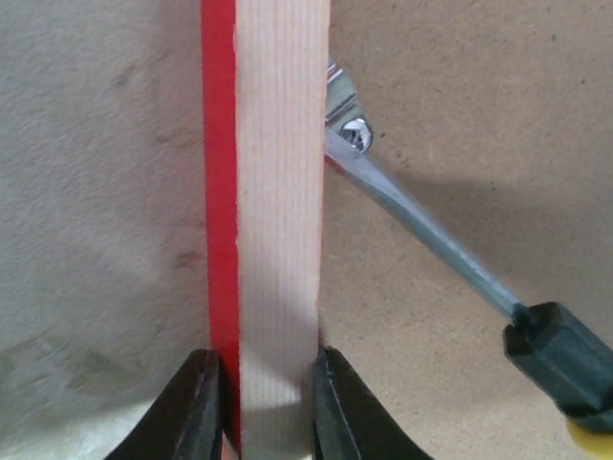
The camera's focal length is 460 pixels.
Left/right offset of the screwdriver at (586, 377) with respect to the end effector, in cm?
I'd say 5.0 cm to the right.

